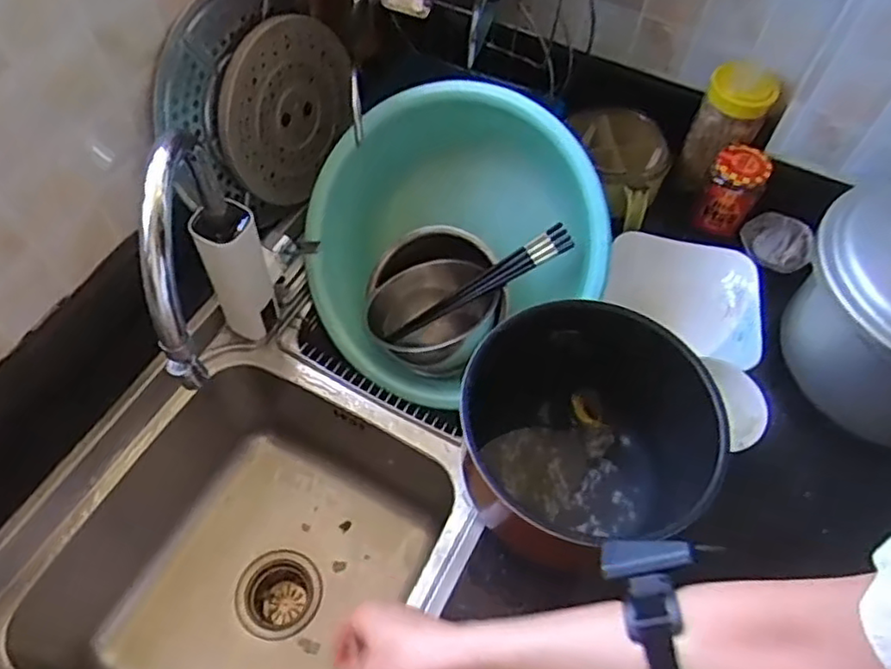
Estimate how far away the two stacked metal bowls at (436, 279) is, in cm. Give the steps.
Edge pixels: (479, 240), (391, 353)
True span ~ 18.1 cm
Span in pixels = sqrt((479 - 391)**2 + (353 - 240)**2) = 143 px
Focal length ~ 670 px
Depth = focal length * true span / span in pixels = 670 * 18.1 / 143 = 84.8 cm
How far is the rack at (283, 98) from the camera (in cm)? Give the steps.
Edge pixels: (283, 15), (283, 206)
True span ~ 23.7 cm
Span in pixels = 206 - 15 = 191 px
Depth = focal length * true span / span in pixels = 670 * 23.7 / 191 = 83.1 cm
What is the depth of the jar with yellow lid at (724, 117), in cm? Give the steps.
Edge pixels: (758, 66), (686, 187)
True span ~ 18.4 cm
Span in pixels = sqrt((758 - 686)**2 + (187 - 66)**2) = 141 px
Depth = focal length * true span / span in pixels = 670 * 18.4 / 141 = 87.4 cm
